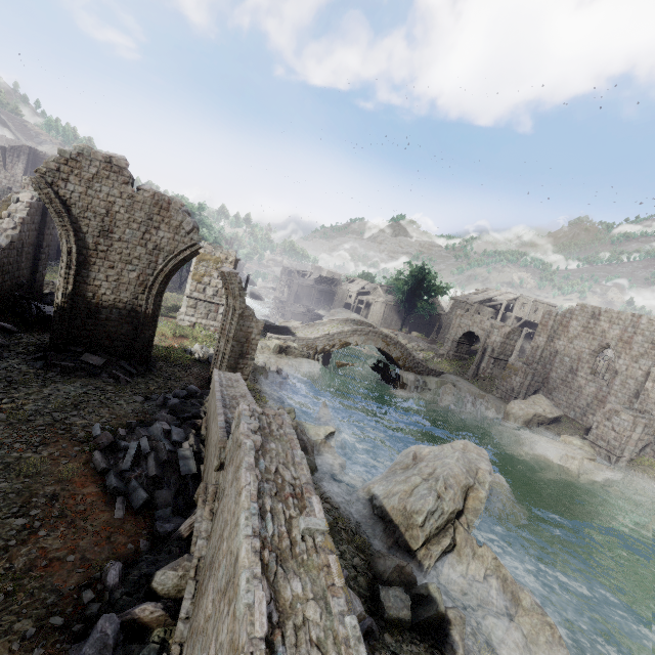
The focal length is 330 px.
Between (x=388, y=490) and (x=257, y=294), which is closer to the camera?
(x=388, y=490)

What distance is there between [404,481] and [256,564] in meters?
9.73

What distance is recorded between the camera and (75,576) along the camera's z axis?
489cm

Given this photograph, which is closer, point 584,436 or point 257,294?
point 584,436

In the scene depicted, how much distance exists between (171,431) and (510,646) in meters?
9.75

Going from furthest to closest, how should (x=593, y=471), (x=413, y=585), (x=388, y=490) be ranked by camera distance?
(x=593, y=471) → (x=388, y=490) → (x=413, y=585)

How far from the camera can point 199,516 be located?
19.0ft

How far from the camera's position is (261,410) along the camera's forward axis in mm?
5539

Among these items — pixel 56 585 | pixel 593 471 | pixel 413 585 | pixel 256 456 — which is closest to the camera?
pixel 256 456

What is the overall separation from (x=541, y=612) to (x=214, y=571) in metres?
9.03

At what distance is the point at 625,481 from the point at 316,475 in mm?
21401

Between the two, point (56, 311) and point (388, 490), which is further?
point (56, 311)

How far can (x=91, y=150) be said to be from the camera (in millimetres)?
11102

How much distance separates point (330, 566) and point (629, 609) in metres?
16.3

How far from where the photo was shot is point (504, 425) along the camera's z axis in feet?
84.9

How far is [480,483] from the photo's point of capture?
1164cm

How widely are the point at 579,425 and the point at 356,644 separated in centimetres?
3256

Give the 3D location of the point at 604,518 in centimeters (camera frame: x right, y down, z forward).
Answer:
(1438, 992, 1702)

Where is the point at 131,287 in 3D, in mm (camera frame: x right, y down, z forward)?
(-7569, -1561, 12648)

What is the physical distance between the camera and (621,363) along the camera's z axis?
25516mm

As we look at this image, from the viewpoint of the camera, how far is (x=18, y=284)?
17.4 m

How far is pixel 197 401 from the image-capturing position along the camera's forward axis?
38.4 ft

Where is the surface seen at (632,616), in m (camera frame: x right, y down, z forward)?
(10.78, 10.20, 11.55)
